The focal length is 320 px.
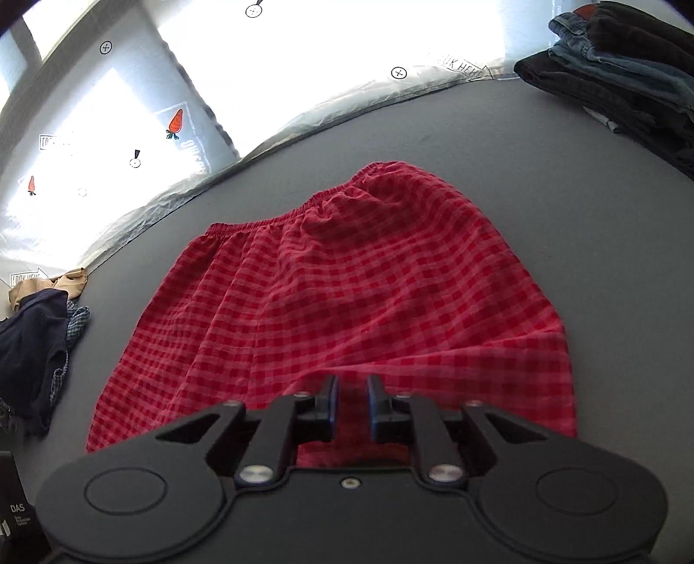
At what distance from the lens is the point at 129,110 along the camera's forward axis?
441 mm

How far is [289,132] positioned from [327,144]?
4.51 inches

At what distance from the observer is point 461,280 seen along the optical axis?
0.821 feet

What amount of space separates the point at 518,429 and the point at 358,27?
24.53 inches

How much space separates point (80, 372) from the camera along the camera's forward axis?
430mm

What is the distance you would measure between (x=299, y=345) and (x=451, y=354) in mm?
140

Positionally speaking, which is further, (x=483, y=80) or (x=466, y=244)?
(x=483, y=80)

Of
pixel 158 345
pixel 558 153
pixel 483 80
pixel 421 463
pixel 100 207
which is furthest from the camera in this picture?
pixel 100 207

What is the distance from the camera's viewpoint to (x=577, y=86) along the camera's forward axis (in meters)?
0.30

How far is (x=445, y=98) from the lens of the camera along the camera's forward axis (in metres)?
0.48

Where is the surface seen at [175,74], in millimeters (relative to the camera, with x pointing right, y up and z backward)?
(-328, 414, -414)

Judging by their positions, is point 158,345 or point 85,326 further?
point 85,326

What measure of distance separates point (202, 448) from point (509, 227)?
297 millimetres

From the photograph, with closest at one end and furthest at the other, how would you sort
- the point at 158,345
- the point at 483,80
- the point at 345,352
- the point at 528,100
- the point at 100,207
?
the point at 345,352 → the point at 158,345 → the point at 528,100 → the point at 483,80 → the point at 100,207

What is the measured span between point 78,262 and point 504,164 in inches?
42.35

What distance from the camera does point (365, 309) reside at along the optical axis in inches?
10.79

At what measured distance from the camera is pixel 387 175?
31.7 cm

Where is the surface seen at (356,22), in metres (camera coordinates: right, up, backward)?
(0.004, 0.489, -0.410)

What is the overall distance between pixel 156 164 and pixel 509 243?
0.69m

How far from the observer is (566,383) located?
0.17 metres

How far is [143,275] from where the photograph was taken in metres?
0.51

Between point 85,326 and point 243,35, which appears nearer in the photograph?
point 243,35

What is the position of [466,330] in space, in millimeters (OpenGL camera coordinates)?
(81, -22, -223)
